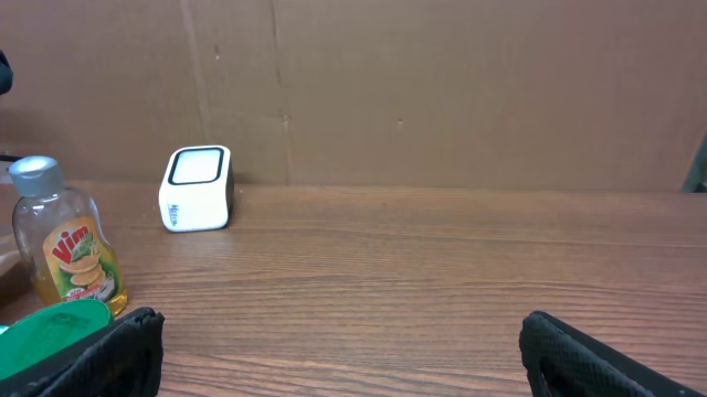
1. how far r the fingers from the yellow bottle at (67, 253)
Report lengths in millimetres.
322 millimetres
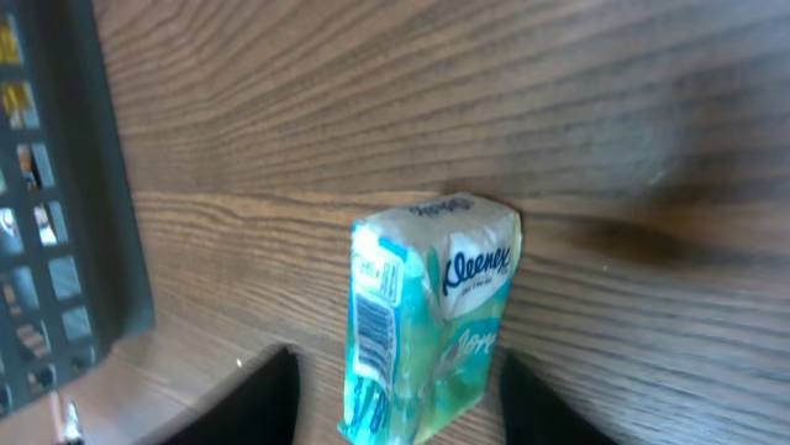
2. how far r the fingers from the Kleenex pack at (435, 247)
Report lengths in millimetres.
30 millimetres
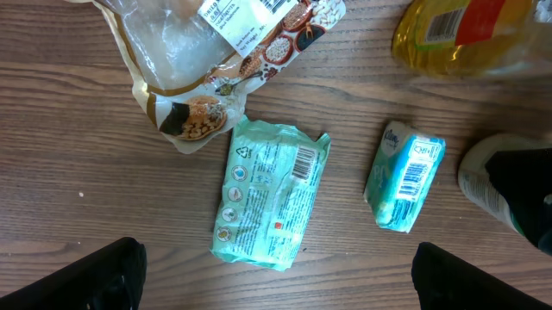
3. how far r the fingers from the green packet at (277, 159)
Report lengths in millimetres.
126 millimetres
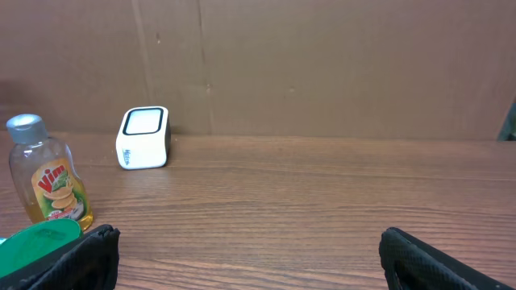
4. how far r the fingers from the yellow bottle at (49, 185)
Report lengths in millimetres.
323 millimetres
